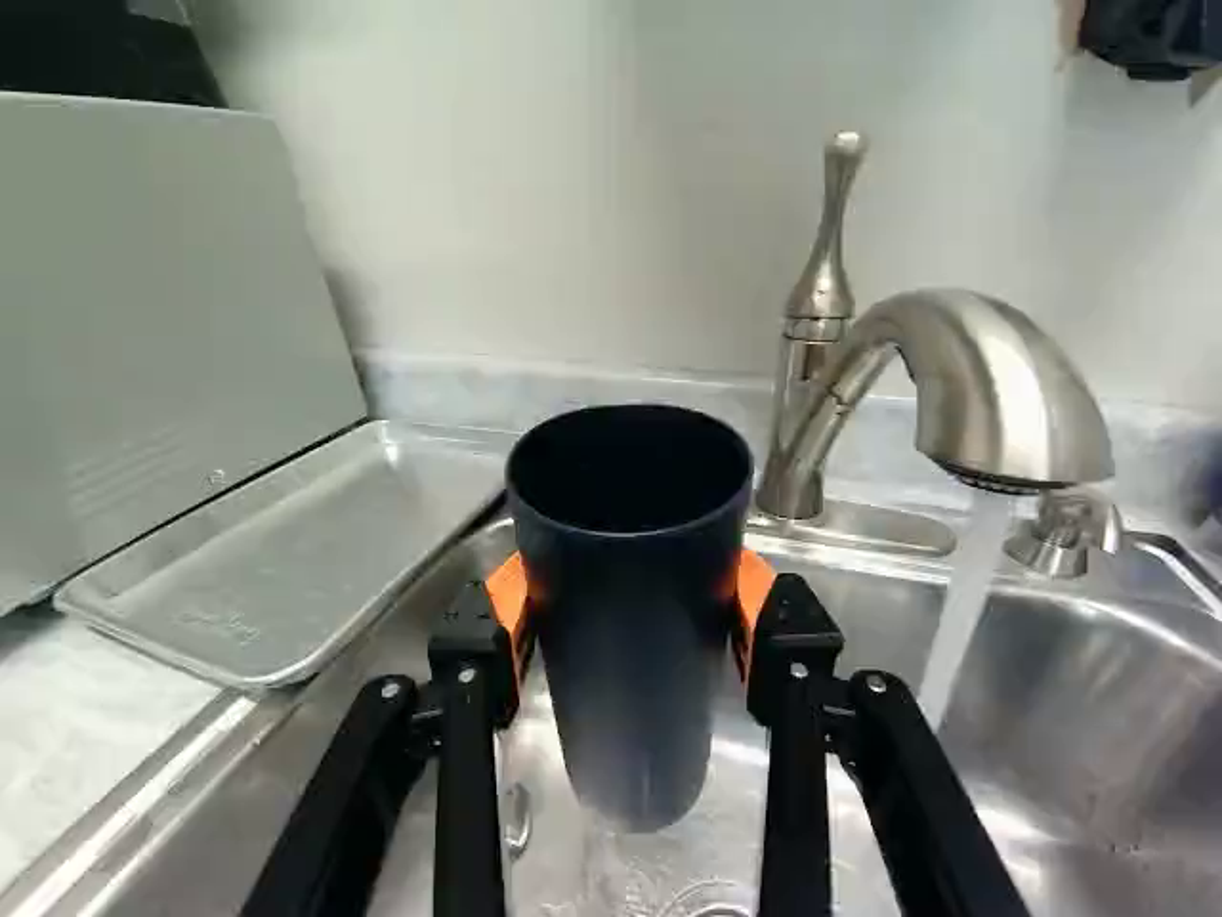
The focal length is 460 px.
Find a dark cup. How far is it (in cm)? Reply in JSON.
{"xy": [631, 495], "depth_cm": 19.0}
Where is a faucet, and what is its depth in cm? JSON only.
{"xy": [1007, 411], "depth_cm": 13.7}
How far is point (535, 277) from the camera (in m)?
0.471
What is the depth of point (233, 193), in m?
0.373
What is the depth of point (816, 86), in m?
0.337
